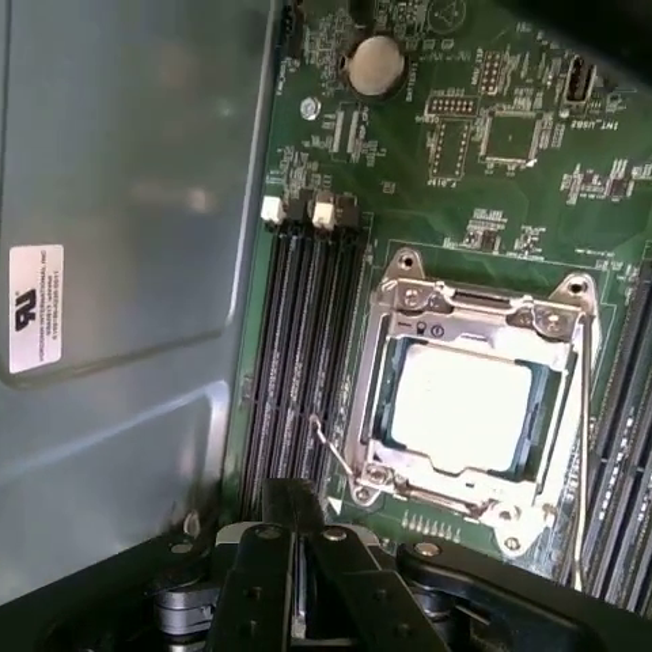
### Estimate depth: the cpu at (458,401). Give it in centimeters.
Approximately 19 centimeters.

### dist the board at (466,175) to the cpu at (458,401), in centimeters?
Roughly 8 centimeters in a straight line.

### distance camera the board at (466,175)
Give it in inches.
Estimated at 7 inches.

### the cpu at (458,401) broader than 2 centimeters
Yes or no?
yes

